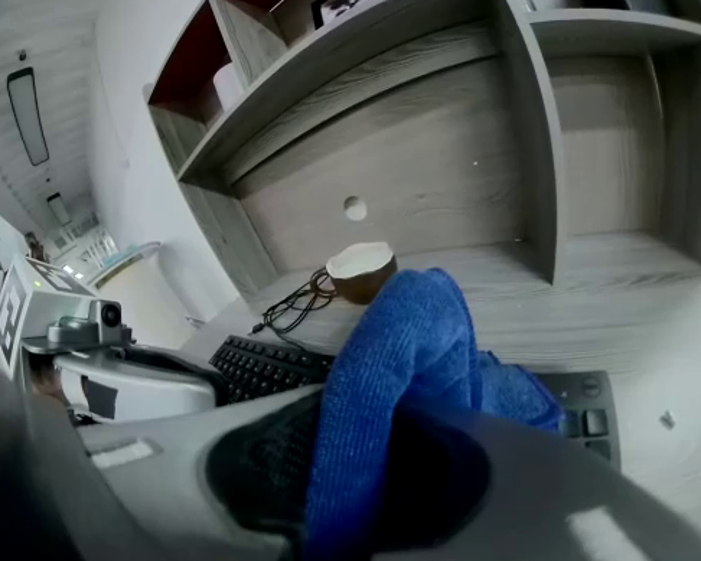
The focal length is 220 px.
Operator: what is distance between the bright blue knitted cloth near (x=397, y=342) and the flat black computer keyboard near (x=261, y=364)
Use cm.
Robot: 21.7 centimeters
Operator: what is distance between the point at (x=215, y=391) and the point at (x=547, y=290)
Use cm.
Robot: 32.4 centimeters
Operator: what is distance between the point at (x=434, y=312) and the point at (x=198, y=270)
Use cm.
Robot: 130.3 centimeters
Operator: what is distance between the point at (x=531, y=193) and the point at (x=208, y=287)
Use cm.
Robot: 137.7 centimeters
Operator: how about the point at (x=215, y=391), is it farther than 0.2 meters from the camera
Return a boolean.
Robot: false
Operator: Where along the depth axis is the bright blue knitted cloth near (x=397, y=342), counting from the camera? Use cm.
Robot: 7.9 centimeters
